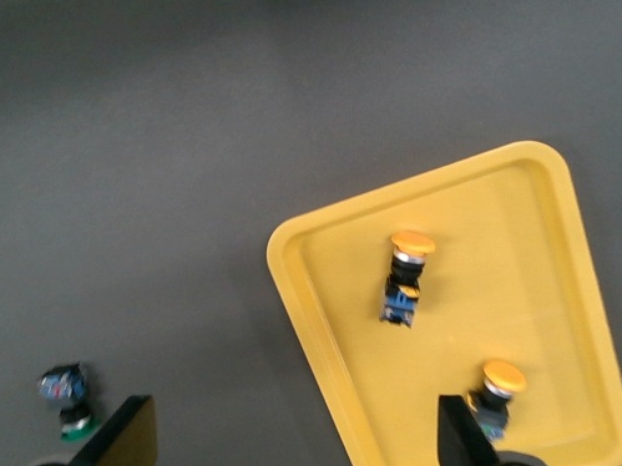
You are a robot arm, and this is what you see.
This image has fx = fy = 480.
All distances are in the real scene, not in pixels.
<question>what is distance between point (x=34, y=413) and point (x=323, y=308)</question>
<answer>Roughly 37.3 centimeters</answer>
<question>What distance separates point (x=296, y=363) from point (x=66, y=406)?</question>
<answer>Roughly 25.7 centimeters</answer>
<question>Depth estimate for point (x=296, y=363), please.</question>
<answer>Roughly 49.6 centimeters</answer>
